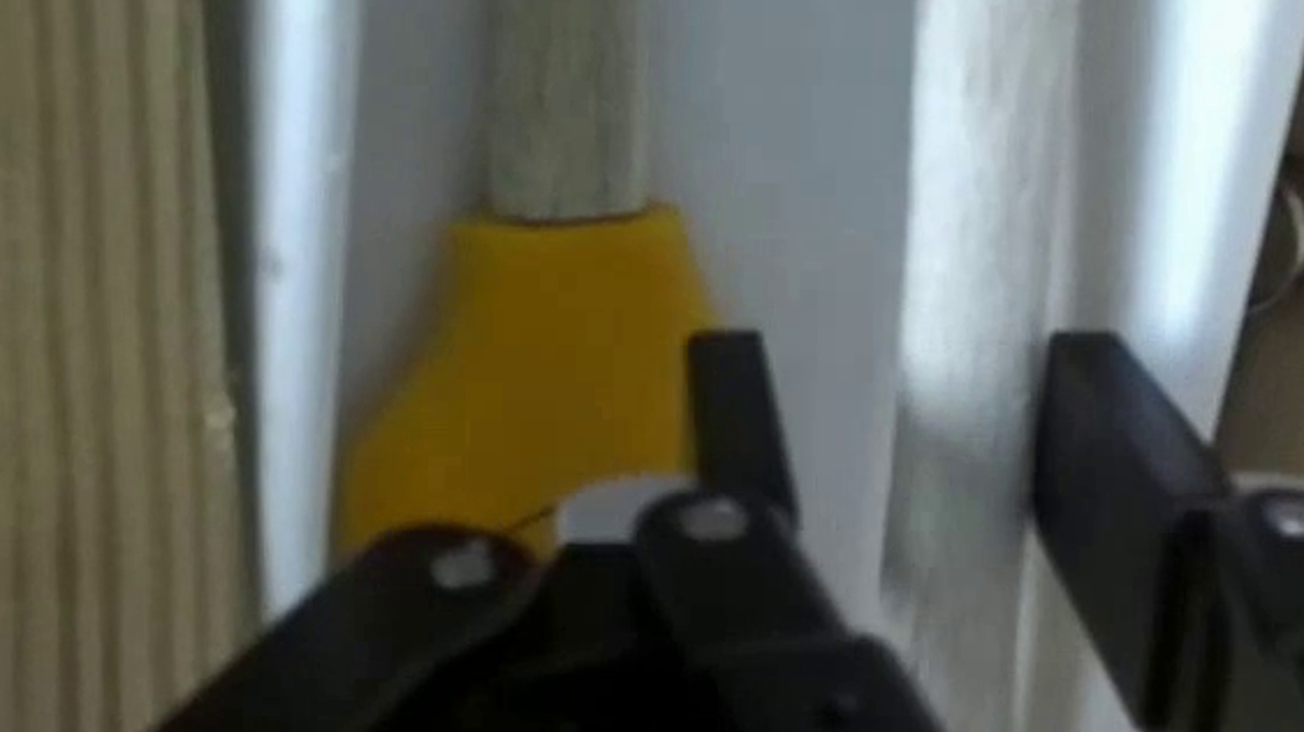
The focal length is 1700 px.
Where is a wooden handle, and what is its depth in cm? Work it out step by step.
Location: (994, 45)
Endpoints: (910, 109), (1075, 116)
Apparent size = sqrt((1075 - 910)**2 + (116 - 109)**2) = 165 px
Physical size ~ 1.6 cm
Depth = focal length * physical size / apparent size = 1700 * 1.6 / 165 = 16.5 cm
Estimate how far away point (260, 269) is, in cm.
14.2
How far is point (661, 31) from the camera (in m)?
0.184
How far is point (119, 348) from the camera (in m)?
0.136
